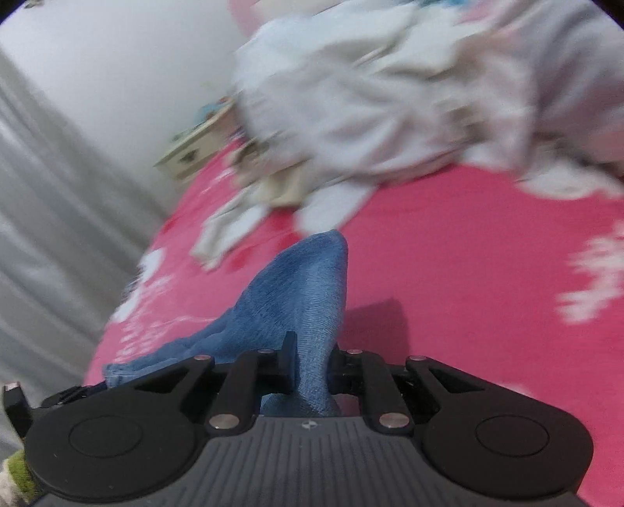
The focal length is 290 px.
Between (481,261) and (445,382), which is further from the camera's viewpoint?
(481,261)

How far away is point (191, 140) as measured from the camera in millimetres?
1172

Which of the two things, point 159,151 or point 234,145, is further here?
point 159,151

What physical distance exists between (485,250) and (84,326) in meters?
1.522

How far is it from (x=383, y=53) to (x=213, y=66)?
52.64 inches

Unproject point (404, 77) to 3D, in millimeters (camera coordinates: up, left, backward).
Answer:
(222, -107, -269)

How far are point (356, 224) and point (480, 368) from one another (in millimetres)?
211

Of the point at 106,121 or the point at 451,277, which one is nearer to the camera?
the point at 451,277

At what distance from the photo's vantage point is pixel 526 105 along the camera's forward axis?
180mm

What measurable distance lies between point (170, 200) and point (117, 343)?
127.5cm

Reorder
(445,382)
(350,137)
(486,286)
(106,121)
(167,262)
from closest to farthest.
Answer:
(445,382), (486,286), (350,137), (167,262), (106,121)

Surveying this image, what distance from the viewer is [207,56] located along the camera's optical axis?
3.667ft

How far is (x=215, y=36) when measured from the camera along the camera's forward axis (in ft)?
3.333

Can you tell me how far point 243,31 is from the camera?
968 millimetres

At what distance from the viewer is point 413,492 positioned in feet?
0.118

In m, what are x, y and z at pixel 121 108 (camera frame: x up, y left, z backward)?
(0.857, 1.004, -1.120)

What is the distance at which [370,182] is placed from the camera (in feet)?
1.132

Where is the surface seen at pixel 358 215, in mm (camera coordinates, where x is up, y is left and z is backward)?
(65, -56, -336)

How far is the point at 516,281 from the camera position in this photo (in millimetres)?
190

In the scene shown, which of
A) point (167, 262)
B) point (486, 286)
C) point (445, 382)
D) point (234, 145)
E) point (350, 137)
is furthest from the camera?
point (234, 145)

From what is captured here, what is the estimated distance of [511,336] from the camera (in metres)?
0.170

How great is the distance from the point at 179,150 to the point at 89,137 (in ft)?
1.848

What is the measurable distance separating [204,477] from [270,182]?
0.414m
